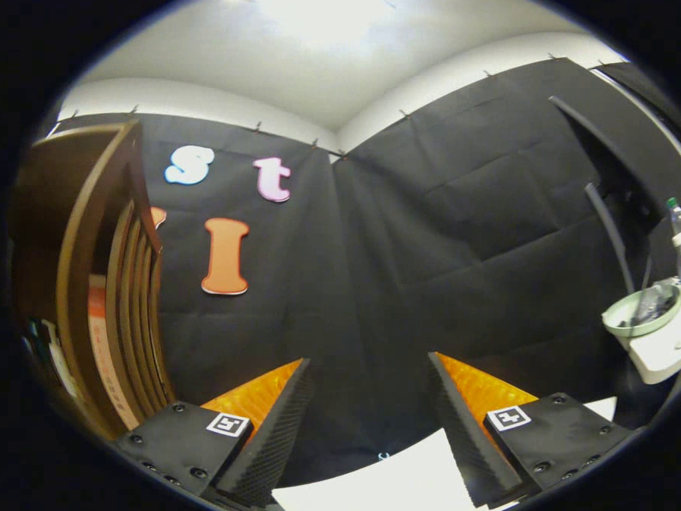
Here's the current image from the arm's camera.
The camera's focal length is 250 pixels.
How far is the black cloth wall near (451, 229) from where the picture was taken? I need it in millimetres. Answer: 949
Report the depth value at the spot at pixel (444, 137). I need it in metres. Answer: 1.045
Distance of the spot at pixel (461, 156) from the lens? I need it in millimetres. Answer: 954
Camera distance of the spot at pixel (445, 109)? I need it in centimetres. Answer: 105.9
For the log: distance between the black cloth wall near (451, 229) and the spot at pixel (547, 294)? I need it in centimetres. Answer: 49.3
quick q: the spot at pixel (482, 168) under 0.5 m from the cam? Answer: no
